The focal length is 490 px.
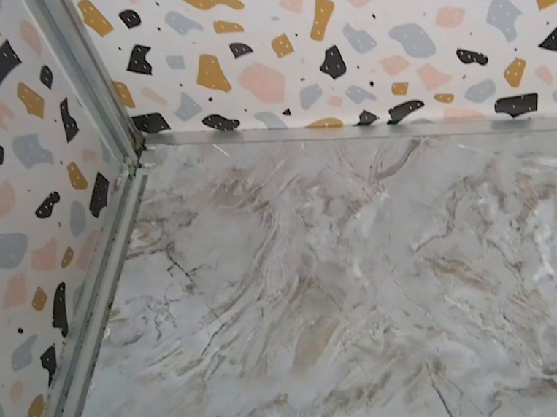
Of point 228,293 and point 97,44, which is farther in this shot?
point 97,44

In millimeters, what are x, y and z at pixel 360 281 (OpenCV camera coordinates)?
(90, 74, 510)

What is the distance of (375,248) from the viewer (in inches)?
20.89

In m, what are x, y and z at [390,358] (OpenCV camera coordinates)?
(0.109, 0.136, 0.456)

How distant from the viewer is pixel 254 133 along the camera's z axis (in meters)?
0.68

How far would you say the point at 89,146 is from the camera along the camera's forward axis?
657mm

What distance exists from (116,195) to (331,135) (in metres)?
0.30

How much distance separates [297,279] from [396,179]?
0.558 ft

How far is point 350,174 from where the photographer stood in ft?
1.96

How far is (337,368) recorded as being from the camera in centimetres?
46.0

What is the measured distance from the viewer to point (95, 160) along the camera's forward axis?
66.9 cm

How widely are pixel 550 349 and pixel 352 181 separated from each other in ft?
0.92

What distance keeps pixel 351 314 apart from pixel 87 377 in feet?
0.87

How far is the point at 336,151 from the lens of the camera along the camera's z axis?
62.4cm

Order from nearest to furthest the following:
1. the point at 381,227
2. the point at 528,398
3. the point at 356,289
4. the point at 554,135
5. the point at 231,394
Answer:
1. the point at 528,398
2. the point at 231,394
3. the point at 356,289
4. the point at 381,227
5. the point at 554,135

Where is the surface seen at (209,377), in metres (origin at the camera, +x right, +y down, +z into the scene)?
(-0.063, 0.153, 0.480)

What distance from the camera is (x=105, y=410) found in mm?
482

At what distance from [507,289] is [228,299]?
0.956 ft

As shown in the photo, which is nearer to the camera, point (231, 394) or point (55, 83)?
point (231, 394)

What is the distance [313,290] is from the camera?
514 mm

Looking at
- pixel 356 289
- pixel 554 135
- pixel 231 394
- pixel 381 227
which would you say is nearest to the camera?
pixel 231 394

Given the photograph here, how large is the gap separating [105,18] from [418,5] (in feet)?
1.15

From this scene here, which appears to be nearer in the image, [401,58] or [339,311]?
[339,311]
